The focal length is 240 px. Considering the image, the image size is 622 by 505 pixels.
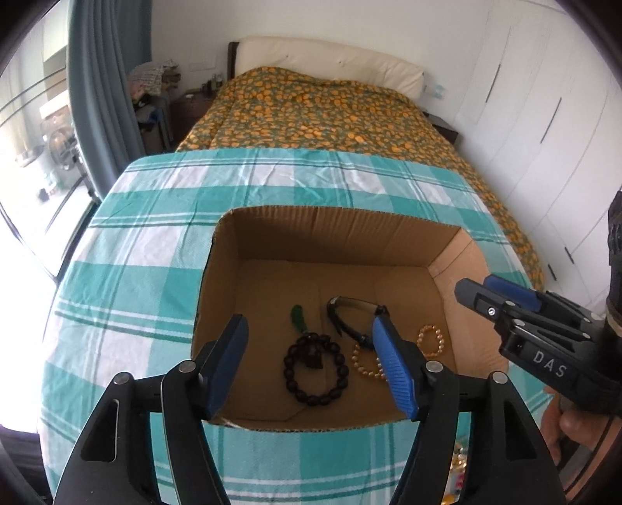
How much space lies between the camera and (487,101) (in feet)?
4.819

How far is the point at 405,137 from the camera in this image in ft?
4.447

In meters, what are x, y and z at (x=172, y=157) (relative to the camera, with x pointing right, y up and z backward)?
(-0.309, 0.226, -0.447)

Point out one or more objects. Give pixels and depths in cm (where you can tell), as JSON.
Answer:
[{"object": "dark bead bracelet", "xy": [315, 370]}, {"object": "orange-patterned cover", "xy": [311, 108], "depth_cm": 141.3}, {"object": "open cardboard box", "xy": [334, 237], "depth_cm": 27.3}, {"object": "cloth-covered table", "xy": [155, 248], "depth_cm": 29.7}, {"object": "black watch", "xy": [350, 315], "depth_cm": 27.3}, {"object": "green pendant", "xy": [299, 317], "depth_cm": 25.8}]

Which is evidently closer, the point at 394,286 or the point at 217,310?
the point at 217,310

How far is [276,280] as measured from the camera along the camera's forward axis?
288 millimetres

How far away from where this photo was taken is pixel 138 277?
0.873 feet

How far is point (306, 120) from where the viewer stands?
1298mm

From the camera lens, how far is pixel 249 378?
0.215m

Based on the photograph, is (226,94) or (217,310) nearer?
(217,310)

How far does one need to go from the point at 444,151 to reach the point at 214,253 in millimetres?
1670

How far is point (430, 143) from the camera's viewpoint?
4.528 ft

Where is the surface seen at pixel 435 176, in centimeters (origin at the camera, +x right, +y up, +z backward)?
(32.0, 20.6, -52.4)

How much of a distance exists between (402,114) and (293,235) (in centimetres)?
190.3

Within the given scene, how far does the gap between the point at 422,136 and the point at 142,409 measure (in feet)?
6.168

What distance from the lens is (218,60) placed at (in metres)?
1.469

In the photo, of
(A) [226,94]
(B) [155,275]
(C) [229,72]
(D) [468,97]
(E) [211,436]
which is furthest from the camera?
(D) [468,97]

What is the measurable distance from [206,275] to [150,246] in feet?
0.607
